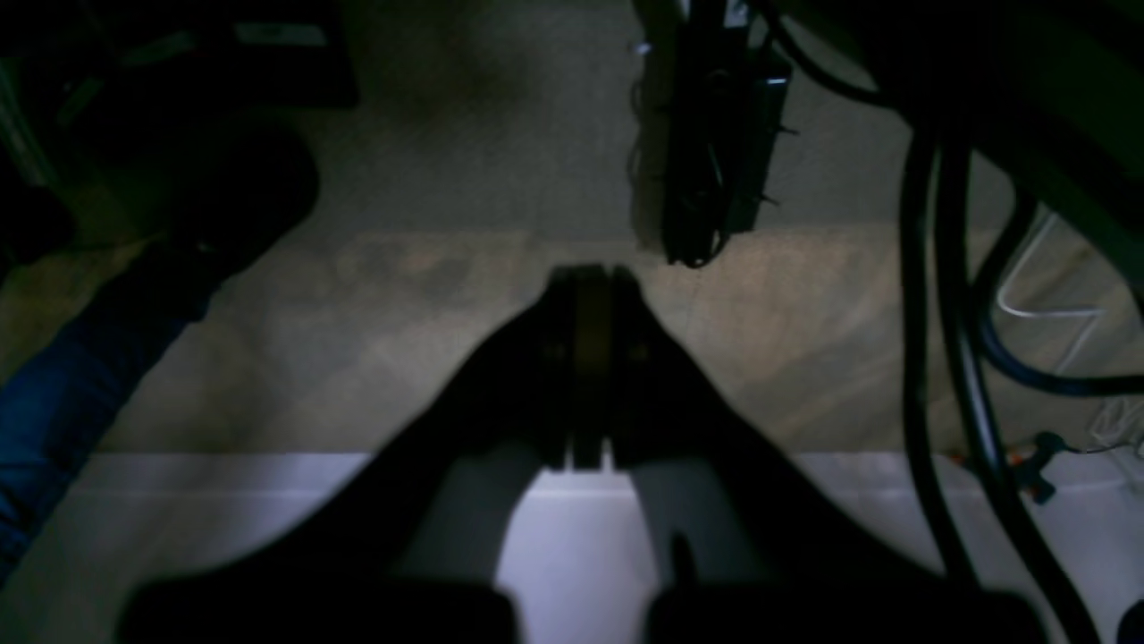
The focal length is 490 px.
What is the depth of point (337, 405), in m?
0.893
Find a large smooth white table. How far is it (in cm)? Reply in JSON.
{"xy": [222, 527], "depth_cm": 90.9}
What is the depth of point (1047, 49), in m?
0.103
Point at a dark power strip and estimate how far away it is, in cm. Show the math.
Location: (714, 133)
Edges: (669, 128), (775, 139)
Apparent size = √((775 - 669)² + (139 - 128)²) = 107 px
True size ≈ 10.7 cm
Distance from the camera = focal length × true size / apparent size = 490 × 10.7 / 107 = 49.0 cm
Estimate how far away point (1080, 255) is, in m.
0.677
